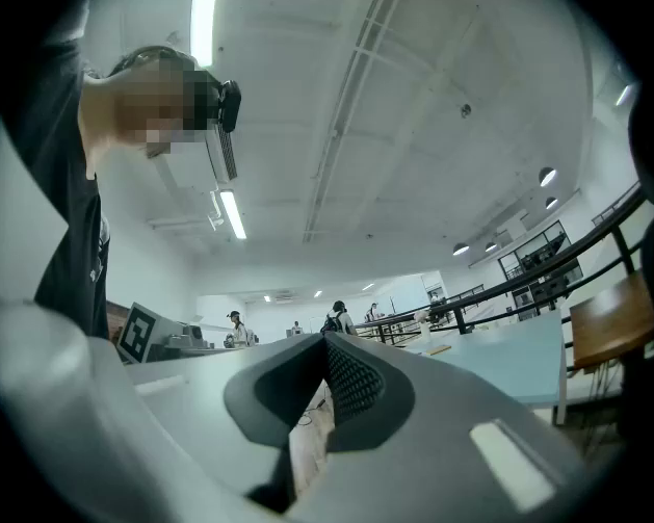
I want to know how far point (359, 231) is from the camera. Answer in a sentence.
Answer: Seen from the camera, point (359, 231) lies at a depth of 4.51 metres.
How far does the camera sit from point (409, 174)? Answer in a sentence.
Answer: In this image, the depth of point (409, 174) is roughly 2.86 metres.
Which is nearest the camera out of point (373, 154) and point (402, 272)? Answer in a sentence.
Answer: Between point (402, 272) and point (373, 154), the nearer to the camera turns out to be point (373, 154).
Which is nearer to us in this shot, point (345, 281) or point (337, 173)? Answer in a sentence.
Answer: Comparing how far point (345, 281) and point (337, 173) are from the camera, the nearer is point (337, 173).
